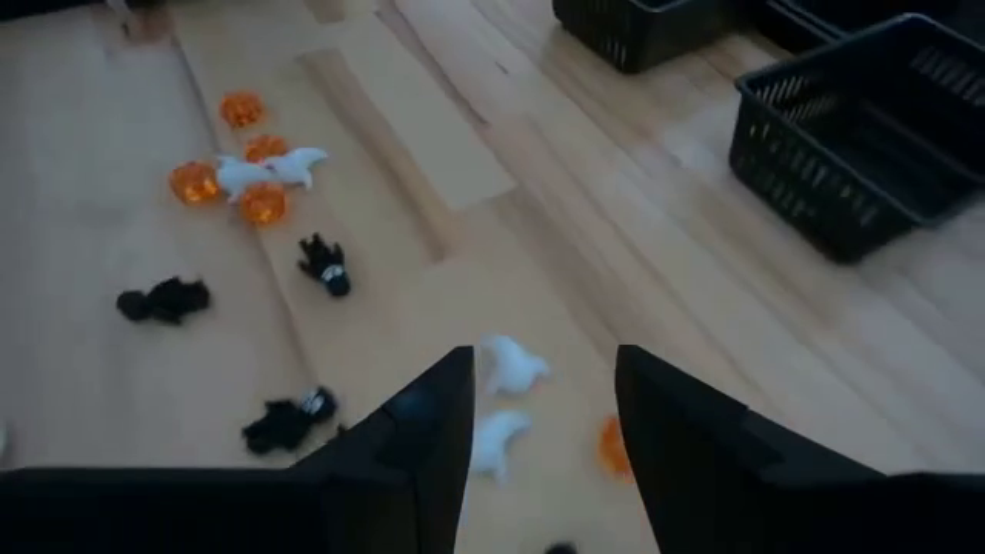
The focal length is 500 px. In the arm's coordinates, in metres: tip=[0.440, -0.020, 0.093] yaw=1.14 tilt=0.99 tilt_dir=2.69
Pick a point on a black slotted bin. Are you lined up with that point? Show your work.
Black slotted bin: pixel (901, 153)
Where the gripper would land, going straight down: (519, 484)
Error right in the picture ≈ 0.244 m
Error up in the picture ≈ 0.197 m
Picture right, in the arm's axes = (cos(yaw), sin(yaw)) = (cos(1.14), sin(1.14)) = (0.418, 0.909)
Picture up, in the arm's axes = (-sin(yaw), cos(yaw)) = (-0.909, 0.418)
Move = error right × picture right + error up × picture up = 0.244 × (0.418, 0.909) + 0.197 × (-0.909, 0.418) = (-0.077, 0.304) m
New position = tip + move = (0.440, -0.020) + (-0.077, 0.304) = (0.363, 0.284) m
Distance to move = √((-0.077)² + 0.304²) = 0.314 m
Lined up (within 0.02 m)? 0.314 ≥ 0.02, so no
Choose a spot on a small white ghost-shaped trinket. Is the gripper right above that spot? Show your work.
Small white ghost-shaped trinket: pixel (517, 367)
Where the gripper would land, going straight down: (519, 484)
Error right in the picture ≈ 0.000 m
Error up in the picture ≈ 0.044 m
Picture right, in the arm's axes = (cos(yaw), sin(yaw)) = (cos(1.14), sin(1.14)) = (0.418, 0.909)
Picture up, in the arm's axes = (-sin(yaw), cos(yaw)) = (-0.909, 0.418)
Move = error right × picture right + error up × picture up = 0.000 × (0.418, 0.909) + 0.044 × (-0.909, 0.418) = (-0.040, 0.018) m
New position = tip + move = (0.440, -0.020) + (-0.040, 0.018) = (0.400, -0.002) m
Distance to move = √((-0.040)² + 0.018²) = 0.044 m
Lined up (within 0.02 m)? 0.044 ≥ 0.02, so no
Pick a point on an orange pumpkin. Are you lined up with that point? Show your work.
Orange pumpkin: pixel (193, 182)
Where the gripper would land, going straight down: (519, 484)
Error right in the picture ≈ -0.168 m
Error up in the picture ≈ 0.145 m
Picture right, in the arm's axes = (cos(yaw), sin(yaw)) = (cos(1.14), sin(1.14)) = (0.418, 0.909)
Picture up, in the arm's axes = (-sin(yaw), cos(yaw)) = (-0.909, 0.418)
Move = error right × picture right + error up × picture up = -0.168 × (0.418, 0.909) + 0.145 × (-0.909, 0.418) = (-0.202, -0.092) m
New position = tip + move = (0.440, -0.020) + (-0.202, -0.092) = (0.238, -0.112) m
Distance to move = √((-0.202)² + (-0.092)²) = 0.222 m
Lined up (within 0.02 m)? 0.222 ≥ 0.02, so no
